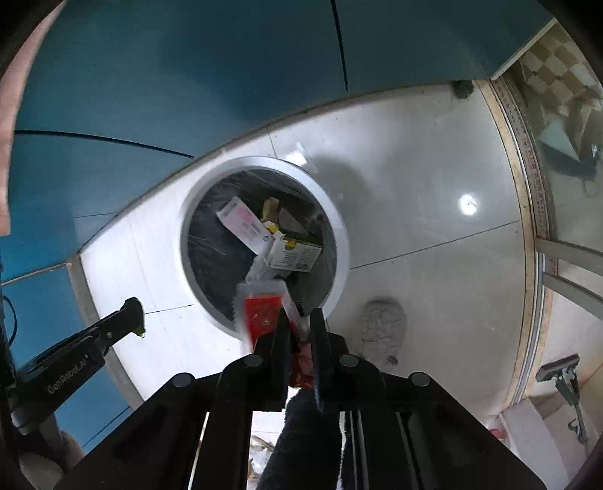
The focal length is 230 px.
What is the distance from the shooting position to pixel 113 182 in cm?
35.4

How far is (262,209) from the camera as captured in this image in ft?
1.26

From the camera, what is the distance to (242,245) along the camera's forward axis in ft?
1.39

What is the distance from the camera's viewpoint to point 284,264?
40.9cm

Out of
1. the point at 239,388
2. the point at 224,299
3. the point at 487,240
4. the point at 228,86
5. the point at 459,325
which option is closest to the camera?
the point at 239,388

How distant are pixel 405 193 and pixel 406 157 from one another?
8.1 cm

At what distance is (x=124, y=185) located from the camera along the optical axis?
401 mm

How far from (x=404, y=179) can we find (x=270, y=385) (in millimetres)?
488

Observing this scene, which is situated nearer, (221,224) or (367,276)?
(221,224)

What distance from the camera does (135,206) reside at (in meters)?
0.61

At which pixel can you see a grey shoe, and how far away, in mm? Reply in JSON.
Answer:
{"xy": [381, 324], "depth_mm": 476}

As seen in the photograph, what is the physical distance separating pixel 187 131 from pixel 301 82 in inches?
8.05

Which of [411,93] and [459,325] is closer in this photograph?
[411,93]

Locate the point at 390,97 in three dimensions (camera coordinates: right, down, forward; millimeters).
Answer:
(206, -359, 406)

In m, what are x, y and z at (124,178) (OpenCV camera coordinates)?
(-0.368, -0.165, 0.368)

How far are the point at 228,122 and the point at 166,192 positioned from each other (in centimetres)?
34.5

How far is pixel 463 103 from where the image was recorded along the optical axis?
1.184 ft

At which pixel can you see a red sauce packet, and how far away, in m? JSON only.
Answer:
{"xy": [264, 309], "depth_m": 0.125}

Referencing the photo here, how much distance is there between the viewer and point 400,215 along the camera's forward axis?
462mm
